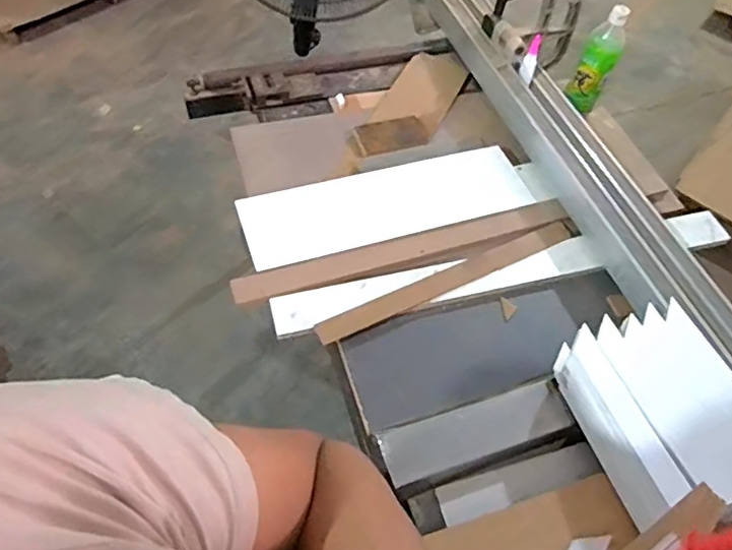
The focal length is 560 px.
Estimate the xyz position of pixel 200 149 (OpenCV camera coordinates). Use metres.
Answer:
(-0.617, -0.465, 2.101)

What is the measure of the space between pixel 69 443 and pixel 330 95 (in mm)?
1023

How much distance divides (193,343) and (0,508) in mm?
1623

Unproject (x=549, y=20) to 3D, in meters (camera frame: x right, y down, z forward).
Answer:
(0.337, -0.466, 1.040)

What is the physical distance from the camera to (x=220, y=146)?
2.08 metres

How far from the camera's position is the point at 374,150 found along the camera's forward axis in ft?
3.37

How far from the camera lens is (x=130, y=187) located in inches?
81.91

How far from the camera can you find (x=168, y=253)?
5.928 feet

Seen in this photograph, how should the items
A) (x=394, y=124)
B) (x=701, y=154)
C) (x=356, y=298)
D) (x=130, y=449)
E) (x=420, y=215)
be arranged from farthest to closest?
1. (x=701, y=154)
2. (x=394, y=124)
3. (x=420, y=215)
4. (x=356, y=298)
5. (x=130, y=449)

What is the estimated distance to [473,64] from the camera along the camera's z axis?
1132 millimetres

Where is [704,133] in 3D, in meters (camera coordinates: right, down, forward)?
(1.365, -0.570, 2.292)

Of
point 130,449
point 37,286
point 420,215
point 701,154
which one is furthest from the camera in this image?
point 701,154

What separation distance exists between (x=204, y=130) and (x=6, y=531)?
2153mm

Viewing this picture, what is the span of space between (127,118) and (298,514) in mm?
2279

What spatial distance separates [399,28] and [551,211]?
596 millimetres

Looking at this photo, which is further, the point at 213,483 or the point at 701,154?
the point at 701,154

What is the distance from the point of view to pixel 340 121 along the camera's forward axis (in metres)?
1.08

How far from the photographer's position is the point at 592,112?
1.17 meters

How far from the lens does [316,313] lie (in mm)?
829

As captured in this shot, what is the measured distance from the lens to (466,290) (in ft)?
2.83

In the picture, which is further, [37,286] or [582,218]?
[37,286]

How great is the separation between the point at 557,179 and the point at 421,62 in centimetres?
39.8
